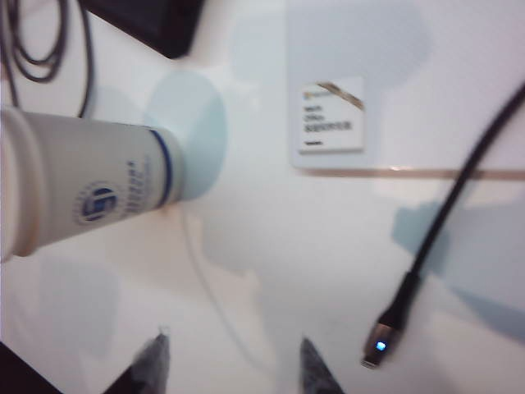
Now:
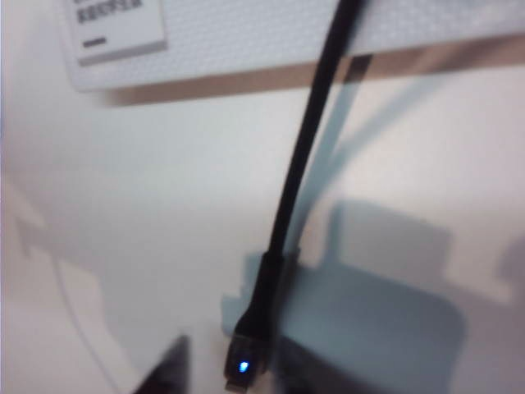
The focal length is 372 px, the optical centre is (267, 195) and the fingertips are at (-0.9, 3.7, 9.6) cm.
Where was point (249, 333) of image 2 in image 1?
[387, 323]
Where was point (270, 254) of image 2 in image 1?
[412, 273]
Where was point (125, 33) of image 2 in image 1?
[337, 141]
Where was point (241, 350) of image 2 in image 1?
[380, 334]
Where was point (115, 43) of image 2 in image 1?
[328, 146]
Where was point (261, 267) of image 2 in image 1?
[405, 279]
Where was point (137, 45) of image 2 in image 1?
[343, 148]
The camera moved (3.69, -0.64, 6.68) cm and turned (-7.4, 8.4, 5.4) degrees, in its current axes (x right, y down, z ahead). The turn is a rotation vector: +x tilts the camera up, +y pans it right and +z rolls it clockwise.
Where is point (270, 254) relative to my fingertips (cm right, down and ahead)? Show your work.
In image 1: (412, 273)
Lens distortion: small
With the camera's turn undone = (412, 273) rotated by (7.4, -8.4, -5.4) degrees = (354, 211)
Parallax in x = 354 - 270 = 84 px
Pixels from centre = 354 - 267 = 87 px
Depth = (focal length * move right - pixels from centre * move ahead) / parallax = (372 * 3.69 - 87 * 6.68) / 84 = (1372.68 - 581.16) / 84 = 791.52 / 84 = 9.4 cm
Right of the camera = (x - centre x) * depth / focal length = (270 - 267) * 9.4 / 372 = 0.1 cm
Down from the camera = (y - centre y) * depth / focal length = (254 - 195) * 9.4 / 372 = 1.5 cm
From the fingertips = (right, down, depth) - fingertips = (0.1, 1.5, 9.4) - (-0.9, 3.7, 9.6) = (1.0, -2.2, -0.2) cm
Is that point where the fingertips would close? no
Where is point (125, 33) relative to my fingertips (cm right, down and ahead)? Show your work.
In image 1: (337, 141)
Lens distortion: small
With the camera's turn undone = (337, 141) rotated by (7.4, -8.4, -5.4) degrees = (275, 88)
Parallax in x = 275 - 125 = 150 px
Pixels from centre = 275 - 267 = 8 px
Depth = (focal length * move right - pixels from centre * move ahead) / parallax = (372 * 3.69 - 8 * 6.68) / 150 = (1372.68 - 53.44) / 150 = 1319.24 / 150 = 8.8 cm
Right of the camera = (x - centre x) * depth / focal length = (125 - 267) * 8.8 / 372 = -3.4 cm
Down from the camera = (y - centre y) * depth / focal length = (33 - 195) * 8.8 / 372 = -3.8 cm
From the fingertips = (right, down, depth) - fingertips = (-3.4, -3.8, 8.8) - (-0.9, 3.7, 9.6) = (-2.5, -7.5, -0.8) cm
Is that point where the fingertips would close? no
